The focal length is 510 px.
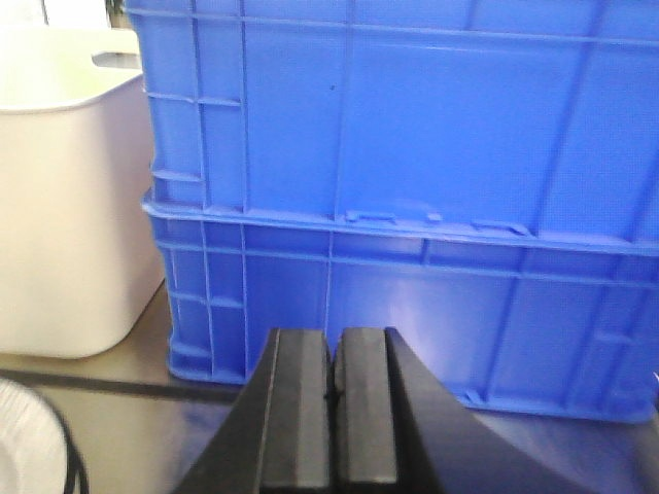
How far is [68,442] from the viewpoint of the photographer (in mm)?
296

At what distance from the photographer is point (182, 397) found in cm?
42.5

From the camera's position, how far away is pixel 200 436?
0.39 metres

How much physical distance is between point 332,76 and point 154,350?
306mm

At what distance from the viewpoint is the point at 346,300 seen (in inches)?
15.53

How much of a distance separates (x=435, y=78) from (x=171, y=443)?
12.66 inches

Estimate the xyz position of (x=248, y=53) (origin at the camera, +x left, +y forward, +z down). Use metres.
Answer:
(0.050, 0.314, -0.111)

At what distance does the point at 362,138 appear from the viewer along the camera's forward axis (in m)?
0.33

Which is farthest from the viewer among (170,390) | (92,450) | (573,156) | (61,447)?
(170,390)

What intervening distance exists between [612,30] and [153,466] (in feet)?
1.34

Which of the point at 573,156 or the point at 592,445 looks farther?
the point at 592,445

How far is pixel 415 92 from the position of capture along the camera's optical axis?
0.32 meters

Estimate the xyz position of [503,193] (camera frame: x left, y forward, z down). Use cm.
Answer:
(-11.7, 34.3, -2.6)

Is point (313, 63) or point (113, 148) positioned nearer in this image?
point (313, 63)

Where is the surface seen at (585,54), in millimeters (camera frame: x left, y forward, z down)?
(-148, 297, -104)

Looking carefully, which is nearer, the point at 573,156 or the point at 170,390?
the point at 573,156

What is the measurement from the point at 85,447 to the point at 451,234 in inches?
12.21

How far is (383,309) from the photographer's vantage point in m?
0.40

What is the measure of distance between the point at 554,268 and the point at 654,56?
0.15 metres

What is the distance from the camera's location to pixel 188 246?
379mm

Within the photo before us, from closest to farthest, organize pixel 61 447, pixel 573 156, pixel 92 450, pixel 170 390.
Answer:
1. pixel 61 447
2. pixel 573 156
3. pixel 92 450
4. pixel 170 390

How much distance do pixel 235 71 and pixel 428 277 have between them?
0.649ft

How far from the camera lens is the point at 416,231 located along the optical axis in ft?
1.16
